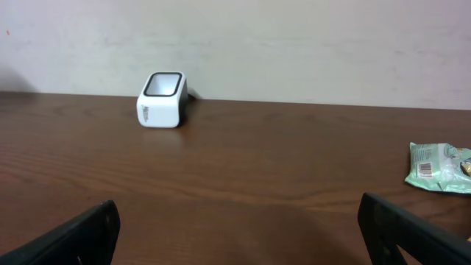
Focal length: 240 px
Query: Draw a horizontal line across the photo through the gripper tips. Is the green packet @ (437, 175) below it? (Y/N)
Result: N
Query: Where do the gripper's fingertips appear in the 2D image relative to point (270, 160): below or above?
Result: below
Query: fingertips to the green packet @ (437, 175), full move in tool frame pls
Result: 28.6 cm to the right, 12.3 cm down and 20.8 cm forward
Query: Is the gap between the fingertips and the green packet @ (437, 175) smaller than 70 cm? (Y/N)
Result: Y
